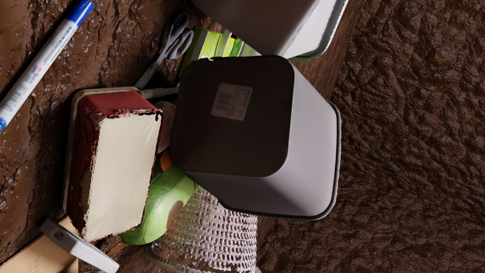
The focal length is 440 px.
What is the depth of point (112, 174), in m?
0.467
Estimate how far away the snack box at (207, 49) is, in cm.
74.8
